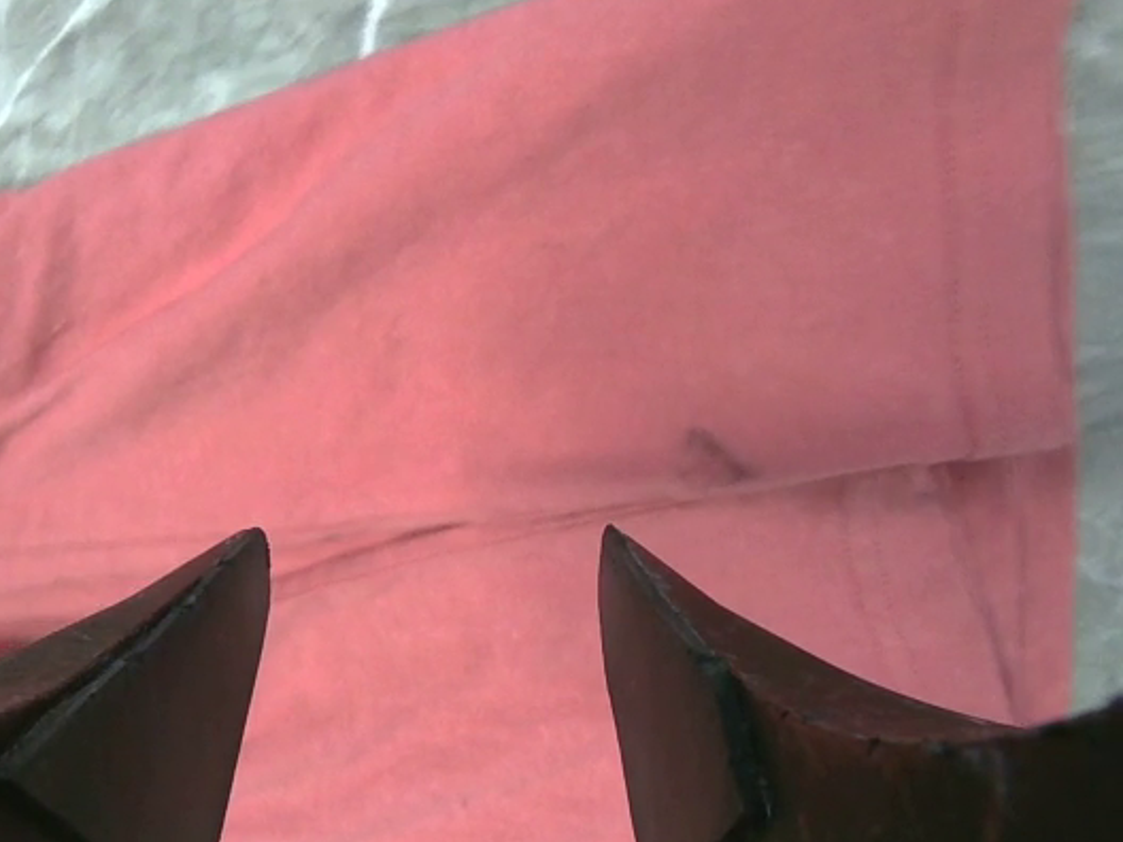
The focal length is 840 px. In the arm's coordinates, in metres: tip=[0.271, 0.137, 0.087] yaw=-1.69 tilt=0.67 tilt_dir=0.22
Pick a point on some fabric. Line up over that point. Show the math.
Fabric: pixel (677, 251)
Spot straight below the gripper: (517, 448)
Error right in the picture ≈ 0.038 m
Error up in the picture ≈ 0.051 m
Picture right, in the arm's axes = (cos(yaw), sin(yaw)) = (cos(-1.69), sin(-1.69)) = (-0.119, -0.993)
Picture up, in the arm's axes = (-sin(yaw), cos(yaw)) = (0.993, -0.119)
Move = error right × picture right + error up × picture up = 0.038 × (-0.119, -0.993) + 0.051 × (0.993, -0.119) = (0.046, -0.044) m
Goal = tip + move = (0.271, 0.137) + (0.046, -0.044) = (0.317, 0.093) m
Distance to move = √(0.046² + (-0.044)²) = 0.064 m
Lined up before moving (within 0.02 m)? 0.064 ≥ 0.02, so no
